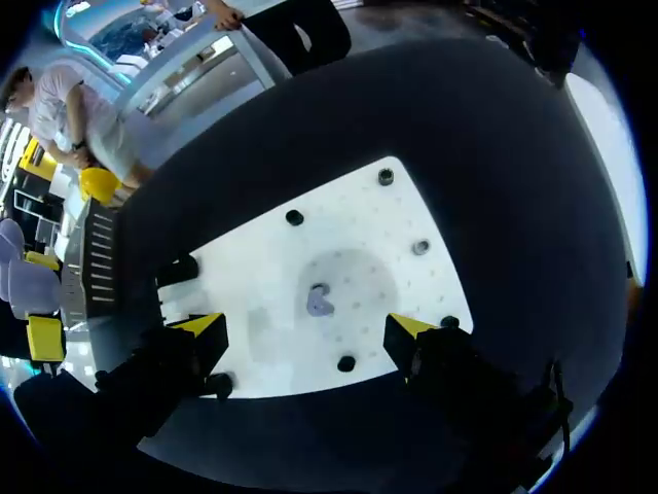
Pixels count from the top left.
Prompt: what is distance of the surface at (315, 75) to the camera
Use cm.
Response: 22.2 centimetres

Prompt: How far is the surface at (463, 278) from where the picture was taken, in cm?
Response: 13.6 centimetres

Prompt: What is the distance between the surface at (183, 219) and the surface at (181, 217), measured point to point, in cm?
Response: 0.6 centimetres

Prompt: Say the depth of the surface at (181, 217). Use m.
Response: 0.230 metres

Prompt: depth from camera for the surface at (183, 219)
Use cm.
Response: 22.9 centimetres

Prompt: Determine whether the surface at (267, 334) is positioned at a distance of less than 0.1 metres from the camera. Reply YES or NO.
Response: NO

